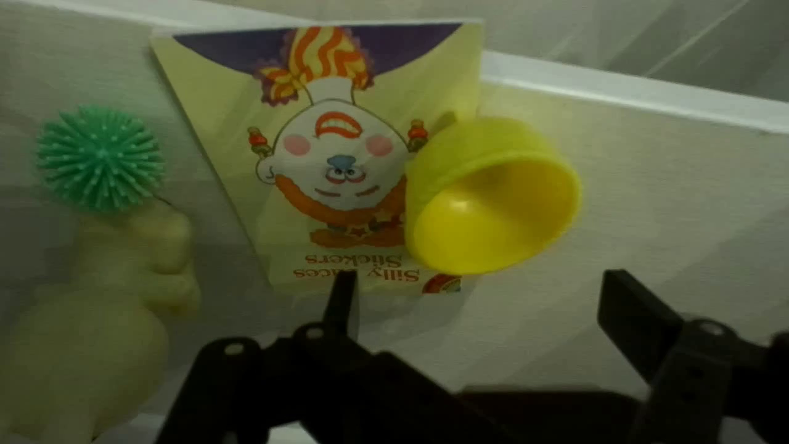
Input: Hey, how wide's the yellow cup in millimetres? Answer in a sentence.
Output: I'd put it at 58mm.
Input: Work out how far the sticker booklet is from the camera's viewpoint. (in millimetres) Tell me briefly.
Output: Somewhere near 172mm.
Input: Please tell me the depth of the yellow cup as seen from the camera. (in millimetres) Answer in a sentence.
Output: The camera is 171mm from the yellow cup.
